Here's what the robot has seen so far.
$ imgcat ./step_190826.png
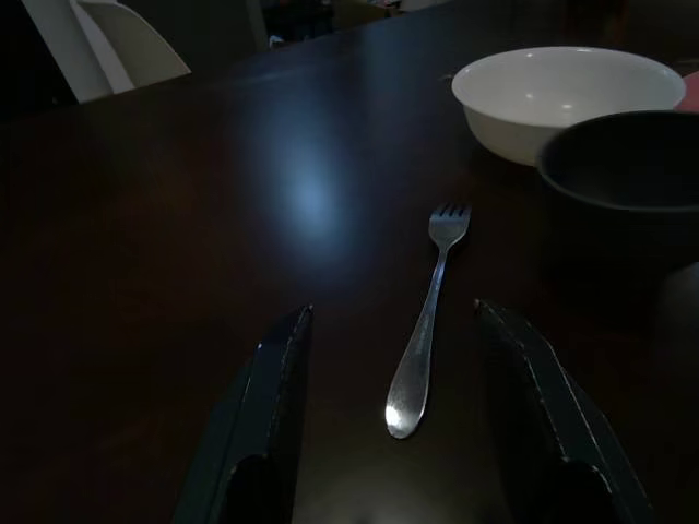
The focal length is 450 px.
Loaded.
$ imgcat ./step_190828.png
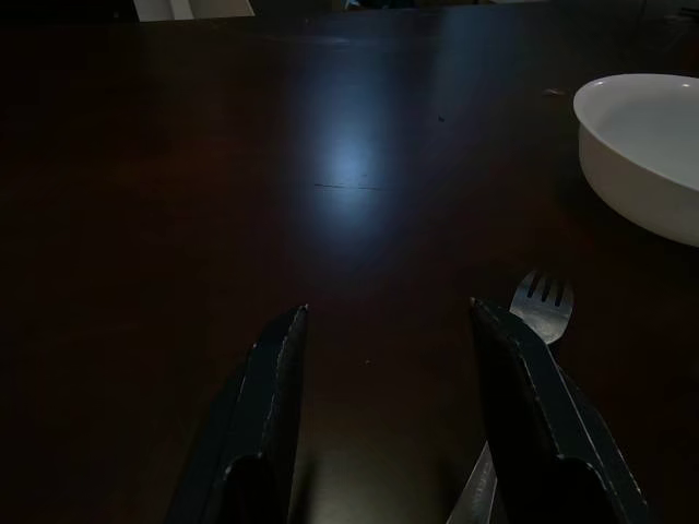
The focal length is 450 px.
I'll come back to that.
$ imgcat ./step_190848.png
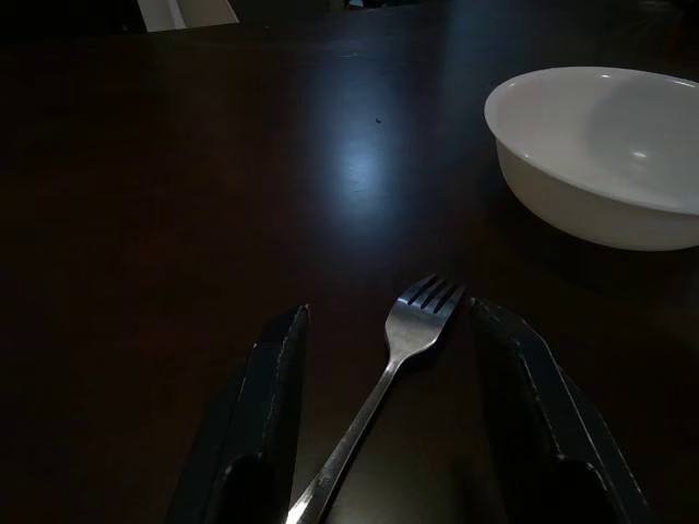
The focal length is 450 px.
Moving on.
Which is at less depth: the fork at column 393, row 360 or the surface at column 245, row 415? surface at column 245, row 415
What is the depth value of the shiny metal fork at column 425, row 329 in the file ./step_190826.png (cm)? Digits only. 22.2
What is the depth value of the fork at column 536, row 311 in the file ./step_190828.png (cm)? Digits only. 20.7
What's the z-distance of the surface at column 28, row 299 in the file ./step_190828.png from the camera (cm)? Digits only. 21.2
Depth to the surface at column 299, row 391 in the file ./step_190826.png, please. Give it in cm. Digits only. 8.7
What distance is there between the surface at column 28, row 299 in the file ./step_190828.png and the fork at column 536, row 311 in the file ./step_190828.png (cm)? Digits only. 23.8
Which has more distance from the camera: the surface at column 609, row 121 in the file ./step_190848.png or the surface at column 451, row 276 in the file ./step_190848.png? surface at column 609, row 121 in the file ./step_190848.png
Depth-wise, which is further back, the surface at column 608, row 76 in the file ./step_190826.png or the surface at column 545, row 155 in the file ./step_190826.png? surface at column 608, row 76 in the file ./step_190826.png
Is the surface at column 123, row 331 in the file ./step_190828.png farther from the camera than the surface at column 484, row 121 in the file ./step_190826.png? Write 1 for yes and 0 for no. 0
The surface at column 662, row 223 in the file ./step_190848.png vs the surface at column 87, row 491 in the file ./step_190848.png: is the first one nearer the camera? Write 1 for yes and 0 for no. 0
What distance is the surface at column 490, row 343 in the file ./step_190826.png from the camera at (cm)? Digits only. 9.6
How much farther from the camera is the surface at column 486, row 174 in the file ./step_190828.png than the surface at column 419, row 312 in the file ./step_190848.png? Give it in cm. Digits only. 10.6
